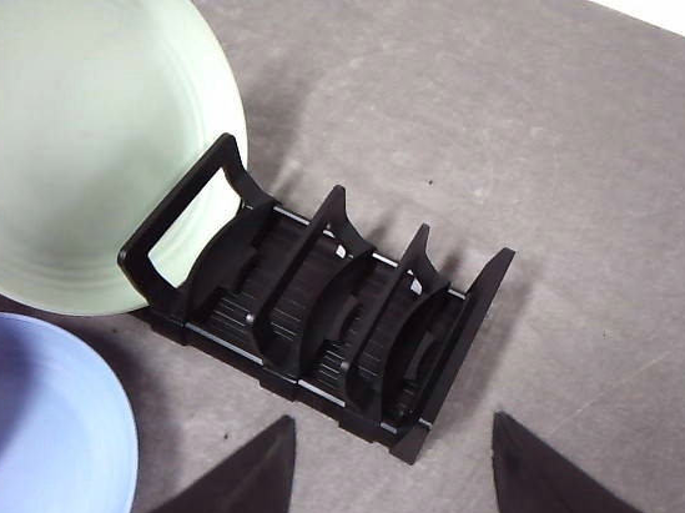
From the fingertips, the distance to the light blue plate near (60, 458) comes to 10.6in.
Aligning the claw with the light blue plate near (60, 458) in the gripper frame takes 7.2in to the left and 4.8in down.
